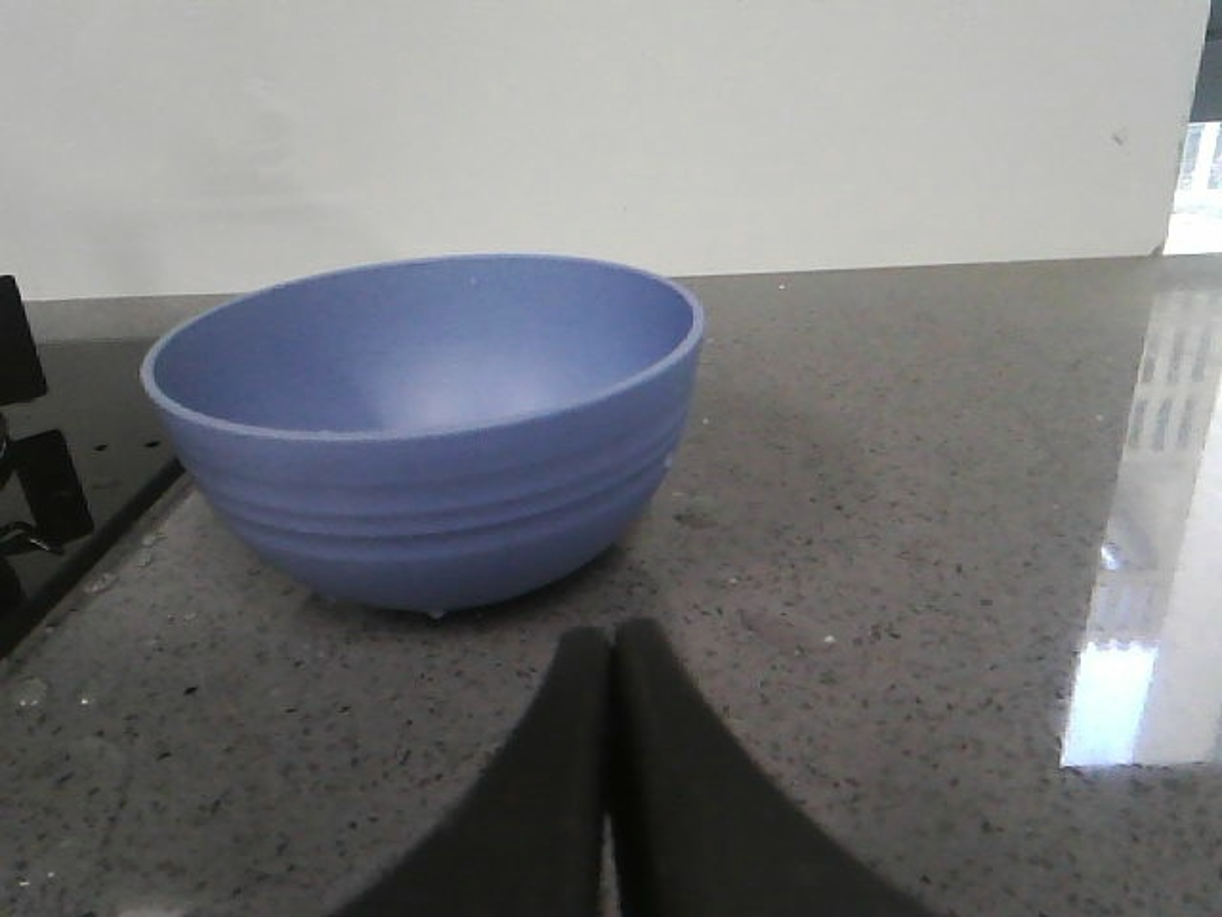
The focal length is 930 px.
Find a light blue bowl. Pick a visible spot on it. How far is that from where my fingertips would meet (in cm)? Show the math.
Where the fingertips would meet: at (623, 692), depth ≈ 11.7 cm
Light blue bowl: at (430, 434), depth ≈ 19.4 cm
Forward = object depth − fingertip depth = 19.4 − 11.7 = 7.7 cm
Right of the fingertips ≈ -4.0 cm
Down from the fingertips ≈ -3.3 cm
Straight-line distance = √(forward² + right² + down²) = √(7.7² + (-4.0)² + (-3.3)²) = 9.3 cm
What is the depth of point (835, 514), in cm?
30.2
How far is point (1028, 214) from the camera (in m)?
0.567
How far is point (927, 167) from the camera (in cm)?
55.3
